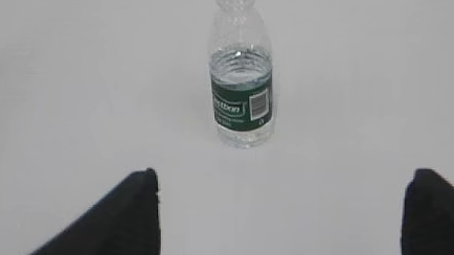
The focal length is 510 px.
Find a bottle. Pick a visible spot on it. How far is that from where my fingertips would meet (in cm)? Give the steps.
Where the fingertips would meet: pixel (277, 189), depth ≈ 12.1 cm
Bottle: pixel (240, 47), depth ≈ 46.3 cm
Forward = object depth − fingertip depth = 46.3 − 12.1 = 34.2 cm
Right of the fingertips ≈ -3.7 cm
Down from the fingertips ≈ -5.6 cm
Distance = √(forward² + right² + down²) = √(34.2² + (-3.7)² + (-5.6)²) = 34.9 cm
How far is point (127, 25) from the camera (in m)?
0.681
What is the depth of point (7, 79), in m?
0.599
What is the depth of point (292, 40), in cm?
65.5
